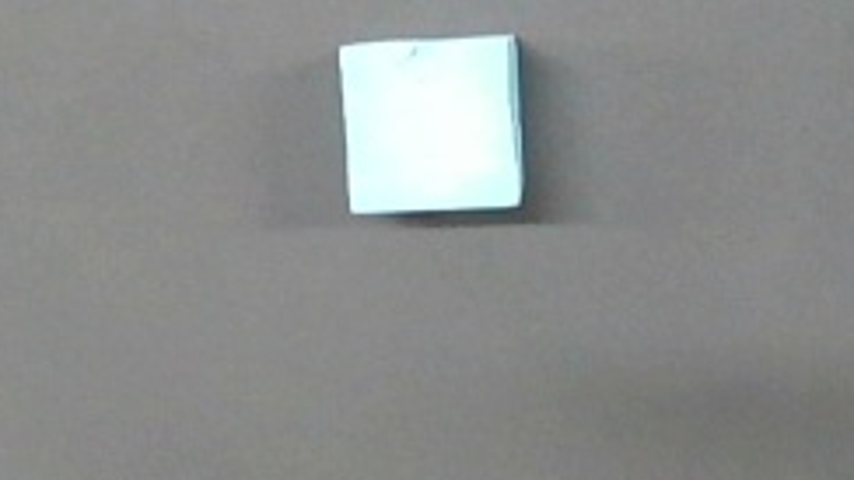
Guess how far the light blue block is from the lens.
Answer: 49.1 cm
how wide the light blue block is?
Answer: 6.2 cm
